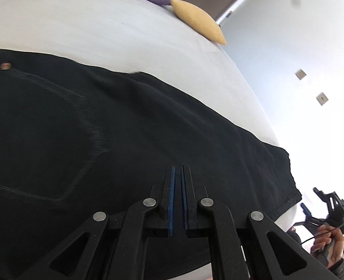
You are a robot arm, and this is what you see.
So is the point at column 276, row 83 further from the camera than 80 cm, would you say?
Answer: Yes
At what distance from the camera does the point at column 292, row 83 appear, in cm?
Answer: 126.9 cm
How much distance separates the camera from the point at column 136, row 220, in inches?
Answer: 2.7 in
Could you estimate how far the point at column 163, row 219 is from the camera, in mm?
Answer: 74 mm
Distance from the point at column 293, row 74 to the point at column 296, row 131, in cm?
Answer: 63.4 cm
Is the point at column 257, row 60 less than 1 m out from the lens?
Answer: No
